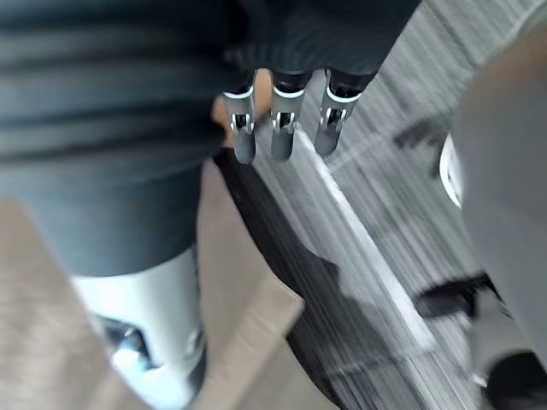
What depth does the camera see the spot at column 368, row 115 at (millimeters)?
The depth is 629 mm.
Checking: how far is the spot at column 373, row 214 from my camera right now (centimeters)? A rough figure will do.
62 cm.
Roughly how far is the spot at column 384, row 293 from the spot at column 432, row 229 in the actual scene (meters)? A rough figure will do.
approx 0.18 m
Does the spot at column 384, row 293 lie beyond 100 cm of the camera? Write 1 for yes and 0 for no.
0
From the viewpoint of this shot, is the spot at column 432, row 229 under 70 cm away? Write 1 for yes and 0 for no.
1
